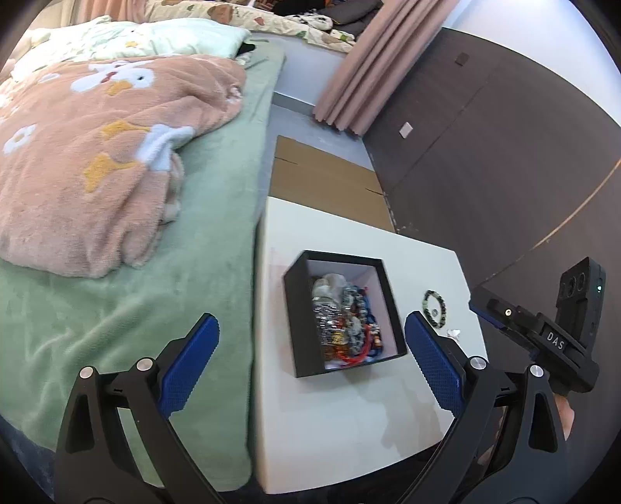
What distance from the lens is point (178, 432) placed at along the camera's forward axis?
0.14m

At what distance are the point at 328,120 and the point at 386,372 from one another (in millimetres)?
1656

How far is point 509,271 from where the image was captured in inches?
24.09

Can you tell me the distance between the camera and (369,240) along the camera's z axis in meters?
0.38

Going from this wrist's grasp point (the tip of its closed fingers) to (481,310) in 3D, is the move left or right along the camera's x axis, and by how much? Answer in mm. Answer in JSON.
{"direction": "right", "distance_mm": 147}

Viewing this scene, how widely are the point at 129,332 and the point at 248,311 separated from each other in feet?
0.42

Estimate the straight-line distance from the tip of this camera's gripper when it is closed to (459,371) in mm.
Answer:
86

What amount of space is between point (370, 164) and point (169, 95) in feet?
4.92

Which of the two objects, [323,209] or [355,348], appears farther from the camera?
[323,209]

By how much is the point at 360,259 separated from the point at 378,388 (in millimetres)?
160

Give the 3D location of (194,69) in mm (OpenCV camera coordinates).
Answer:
(-224, -346, 323)

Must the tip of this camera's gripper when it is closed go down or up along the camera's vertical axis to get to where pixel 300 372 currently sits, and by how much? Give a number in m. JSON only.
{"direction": "down", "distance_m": 0.086}

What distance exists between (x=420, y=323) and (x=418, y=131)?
4.627ft

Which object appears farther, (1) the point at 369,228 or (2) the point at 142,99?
(1) the point at 369,228

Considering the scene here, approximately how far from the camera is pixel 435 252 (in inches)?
18.02

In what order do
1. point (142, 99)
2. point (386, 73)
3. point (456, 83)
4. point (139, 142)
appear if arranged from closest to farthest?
point (139, 142), point (142, 99), point (456, 83), point (386, 73)

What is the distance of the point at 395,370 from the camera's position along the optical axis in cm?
26.7

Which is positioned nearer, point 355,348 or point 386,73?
point 355,348

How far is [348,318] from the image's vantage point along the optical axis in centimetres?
25.2

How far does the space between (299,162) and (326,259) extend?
42.70 inches

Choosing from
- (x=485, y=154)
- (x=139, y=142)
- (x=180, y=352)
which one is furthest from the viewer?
(x=485, y=154)

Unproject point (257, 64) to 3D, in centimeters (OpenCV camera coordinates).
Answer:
(-20.6, -71.7, 70.6)

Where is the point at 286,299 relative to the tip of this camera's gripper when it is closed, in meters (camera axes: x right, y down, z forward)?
(-0.026, 0.021, 0.125)

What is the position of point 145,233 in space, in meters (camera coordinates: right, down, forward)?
(-0.167, -0.015, 0.199)

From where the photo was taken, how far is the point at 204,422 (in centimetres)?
15.5

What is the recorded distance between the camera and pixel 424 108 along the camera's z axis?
112.4cm

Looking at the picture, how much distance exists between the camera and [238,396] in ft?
0.61
